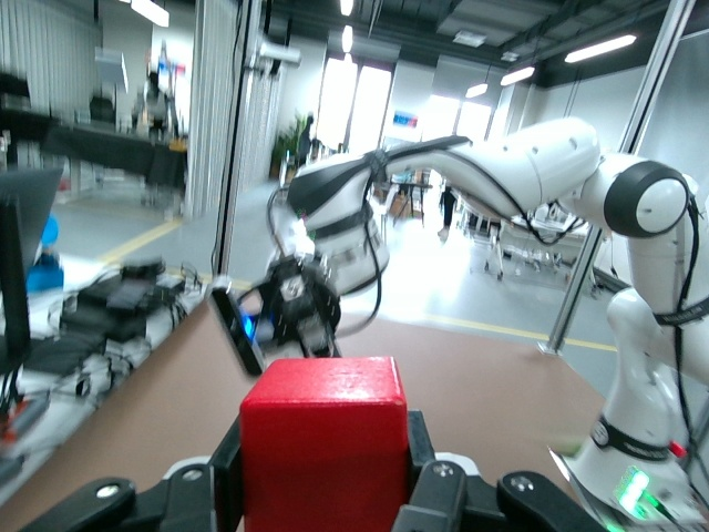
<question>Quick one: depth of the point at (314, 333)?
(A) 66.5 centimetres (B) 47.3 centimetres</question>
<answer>(B) 47.3 centimetres</answer>
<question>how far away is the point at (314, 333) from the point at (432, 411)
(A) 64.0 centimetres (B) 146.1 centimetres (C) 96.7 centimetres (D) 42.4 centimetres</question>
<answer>(A) 64.0 centimetres</answer>
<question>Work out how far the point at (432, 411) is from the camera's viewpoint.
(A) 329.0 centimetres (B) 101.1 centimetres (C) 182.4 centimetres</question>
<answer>(B) 101.1 centimetres</answer>
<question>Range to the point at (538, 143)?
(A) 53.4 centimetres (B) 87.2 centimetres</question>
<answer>(A) 53.4 centimetres</answer>
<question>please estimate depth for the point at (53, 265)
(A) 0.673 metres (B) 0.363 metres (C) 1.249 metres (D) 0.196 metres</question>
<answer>(C) 1.249 metres</answer>
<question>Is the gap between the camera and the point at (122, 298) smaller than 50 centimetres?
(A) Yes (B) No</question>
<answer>(B) No</answer>
